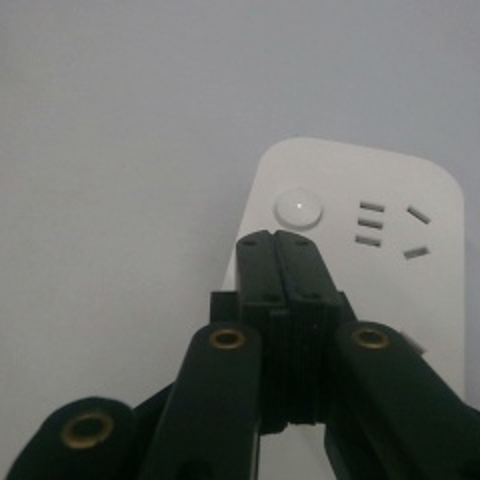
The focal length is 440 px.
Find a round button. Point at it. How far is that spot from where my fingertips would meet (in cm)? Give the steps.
Where the fingertips would meet: at (259, 265), depth ~ 11.2 cm
Round button: at (299, 209), depth ~ 13.5 cm
Forward = object depth - fingertip depth = 13.5 - 11.2 = 2.3 cm
Right of the fingertips ~ 1.4 cm
Down from the fingertips ~ -1.6 cm
Straight-line distance = sqrt(forward**2 + right**2 + down**2) = sqrt(2.3**2 + 1.4**2 + (-1.6)**2) = 3.1 cm
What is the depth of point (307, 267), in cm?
8.5
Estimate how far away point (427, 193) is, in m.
0.139
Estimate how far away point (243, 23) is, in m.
0.240
